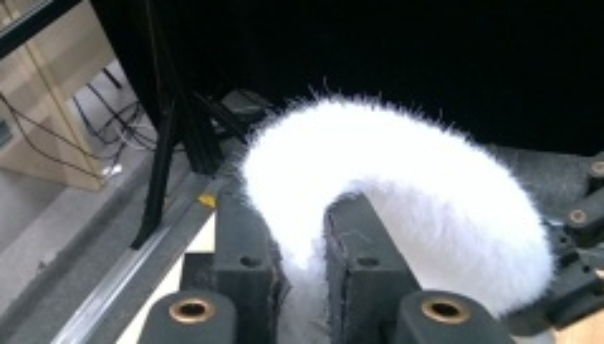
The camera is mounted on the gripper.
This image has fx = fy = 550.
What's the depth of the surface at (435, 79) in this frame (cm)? 145.2cm, roughly.
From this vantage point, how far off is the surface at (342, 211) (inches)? About 3.9in from the camera.
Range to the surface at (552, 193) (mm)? 1446mm, roughly.
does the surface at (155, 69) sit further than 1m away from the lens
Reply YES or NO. YES
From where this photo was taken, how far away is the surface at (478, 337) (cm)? Somewhere near 6.7cm.
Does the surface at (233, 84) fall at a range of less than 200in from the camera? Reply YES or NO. YES
